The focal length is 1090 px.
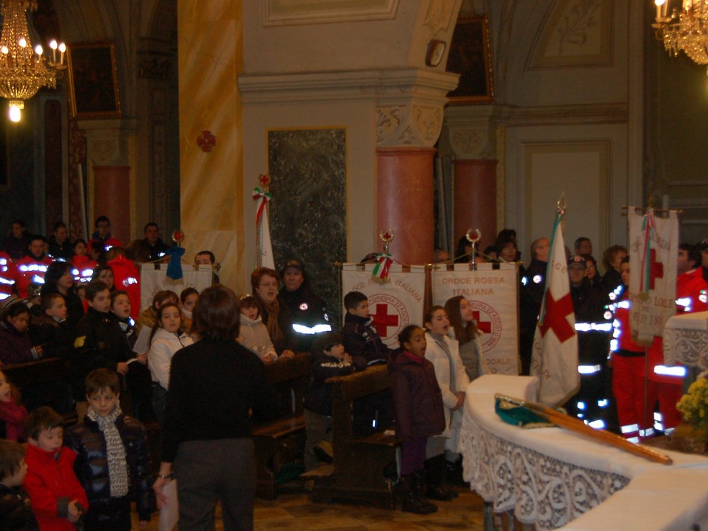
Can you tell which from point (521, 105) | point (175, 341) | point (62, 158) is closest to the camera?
point (175, 341)

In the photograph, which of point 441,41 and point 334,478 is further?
point 441,41

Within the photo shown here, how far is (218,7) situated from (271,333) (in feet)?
10.7

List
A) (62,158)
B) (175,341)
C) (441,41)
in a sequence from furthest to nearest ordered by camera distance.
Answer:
(62,158)
(441,41)
(175,341)

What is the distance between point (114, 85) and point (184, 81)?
6.33 m

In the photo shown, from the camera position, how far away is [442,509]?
752 cm

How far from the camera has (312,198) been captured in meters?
9.83

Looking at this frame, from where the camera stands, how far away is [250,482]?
15.9 feet

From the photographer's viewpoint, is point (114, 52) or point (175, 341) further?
point (114, 52)

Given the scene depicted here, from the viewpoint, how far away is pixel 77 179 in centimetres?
1950

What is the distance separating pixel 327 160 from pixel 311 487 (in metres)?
3.14

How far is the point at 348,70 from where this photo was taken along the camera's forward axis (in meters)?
9.59

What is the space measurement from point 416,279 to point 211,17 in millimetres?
3247

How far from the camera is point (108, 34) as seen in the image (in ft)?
52.0

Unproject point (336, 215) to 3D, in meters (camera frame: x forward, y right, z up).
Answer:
(9.78, -0.16, 0.45)

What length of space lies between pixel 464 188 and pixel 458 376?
733cm

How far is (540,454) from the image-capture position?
4.06m

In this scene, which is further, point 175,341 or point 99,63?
point 99,63

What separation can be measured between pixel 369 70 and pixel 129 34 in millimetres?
7483

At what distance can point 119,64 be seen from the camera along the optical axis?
52.6 feet

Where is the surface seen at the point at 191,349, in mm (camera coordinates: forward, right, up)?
(4791, -718, -372)

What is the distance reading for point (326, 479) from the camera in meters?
7.76

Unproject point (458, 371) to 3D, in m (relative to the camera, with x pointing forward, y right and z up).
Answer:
(7.99, 0.76, -0.77)
